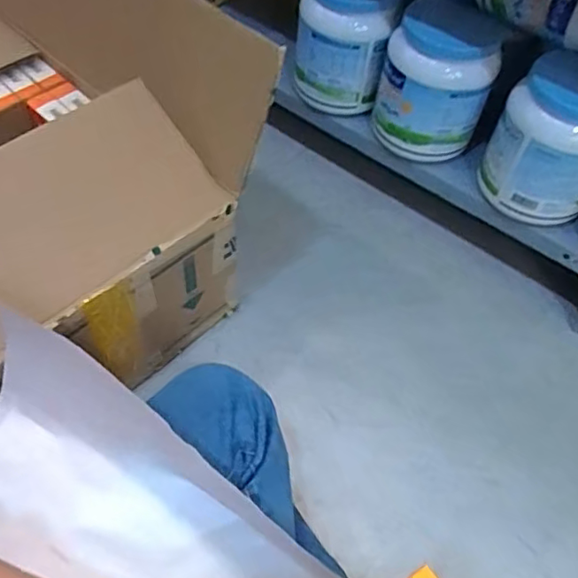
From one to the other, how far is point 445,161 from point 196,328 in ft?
1.378

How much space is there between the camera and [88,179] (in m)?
0.568

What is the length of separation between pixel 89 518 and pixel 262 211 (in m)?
0.567

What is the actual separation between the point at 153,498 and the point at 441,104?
0.563m

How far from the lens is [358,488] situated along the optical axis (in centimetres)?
67.6

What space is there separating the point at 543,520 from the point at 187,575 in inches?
16.55

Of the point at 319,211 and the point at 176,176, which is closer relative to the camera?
the point at 176,176

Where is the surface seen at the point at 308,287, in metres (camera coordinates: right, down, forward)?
(0.027, -0.003, 0.833)

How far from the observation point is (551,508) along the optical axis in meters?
0.677

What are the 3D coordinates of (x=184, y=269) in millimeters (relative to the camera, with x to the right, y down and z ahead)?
(-115, -21, 633)

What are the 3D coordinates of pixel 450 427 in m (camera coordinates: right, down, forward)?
(0.196, 0.170, 0.717)

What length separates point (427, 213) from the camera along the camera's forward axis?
90.9cm

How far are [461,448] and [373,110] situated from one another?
1.568 feet

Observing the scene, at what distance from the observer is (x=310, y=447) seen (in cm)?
69.9

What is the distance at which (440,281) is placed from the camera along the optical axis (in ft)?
2.772

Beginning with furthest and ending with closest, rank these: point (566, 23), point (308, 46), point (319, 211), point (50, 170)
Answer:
point (319, 211) → point (308, 46) → point (566, 23) → point (50, 170)

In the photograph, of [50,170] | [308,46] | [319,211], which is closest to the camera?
[50,170]

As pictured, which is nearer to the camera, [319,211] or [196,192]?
[196,192]

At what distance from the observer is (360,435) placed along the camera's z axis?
2.330 feet

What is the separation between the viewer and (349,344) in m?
0.783

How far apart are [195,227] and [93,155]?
123mm

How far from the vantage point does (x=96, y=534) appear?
47.7 centimetres

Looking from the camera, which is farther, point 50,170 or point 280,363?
point 280,363
